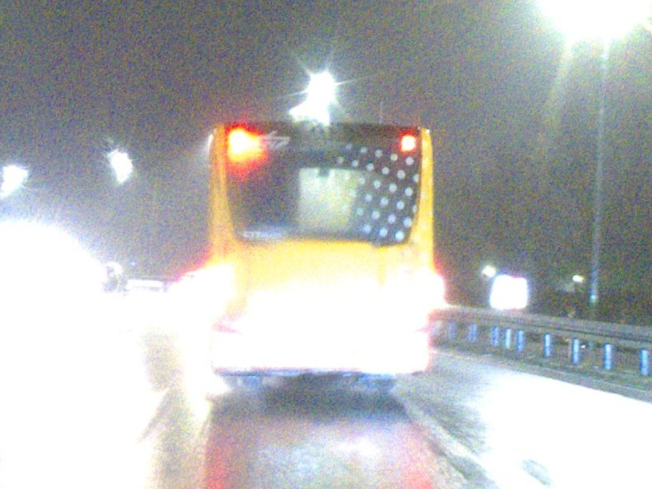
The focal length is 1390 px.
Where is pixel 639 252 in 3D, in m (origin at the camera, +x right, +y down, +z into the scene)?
(9.39, 0.23, 41.37)

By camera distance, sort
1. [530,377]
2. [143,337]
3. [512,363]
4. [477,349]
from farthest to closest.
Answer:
1. [143,337]
2. [477,349]
3. [512,363]
4. [530,377]

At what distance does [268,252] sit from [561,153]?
145ft

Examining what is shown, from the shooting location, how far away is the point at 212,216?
15.0 m

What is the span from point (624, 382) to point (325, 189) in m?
5.65

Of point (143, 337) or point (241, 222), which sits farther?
point (143, 337)

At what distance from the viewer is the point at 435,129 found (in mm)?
15160

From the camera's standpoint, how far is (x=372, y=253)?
1500cm

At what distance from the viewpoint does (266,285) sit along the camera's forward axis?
14902 millimetres

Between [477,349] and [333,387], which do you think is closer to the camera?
[333,387]

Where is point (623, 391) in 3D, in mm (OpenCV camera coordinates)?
(3916, 1853, 18132)

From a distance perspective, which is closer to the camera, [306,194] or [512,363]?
[306,194]

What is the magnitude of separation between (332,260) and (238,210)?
3.68 ft

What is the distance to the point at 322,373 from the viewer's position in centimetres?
1508

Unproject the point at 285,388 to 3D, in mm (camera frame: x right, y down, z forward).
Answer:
(-425, 1464, 14905)

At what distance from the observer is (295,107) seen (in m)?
14.9

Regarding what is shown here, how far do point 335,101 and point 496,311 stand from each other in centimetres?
1173

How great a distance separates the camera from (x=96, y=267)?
32.0 meters

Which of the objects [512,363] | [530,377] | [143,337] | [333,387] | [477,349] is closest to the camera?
[333,387]

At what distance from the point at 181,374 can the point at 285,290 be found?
4.57 feet

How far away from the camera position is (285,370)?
14927 millimetres

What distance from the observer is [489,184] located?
172ft

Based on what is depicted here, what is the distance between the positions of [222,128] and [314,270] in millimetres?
1748
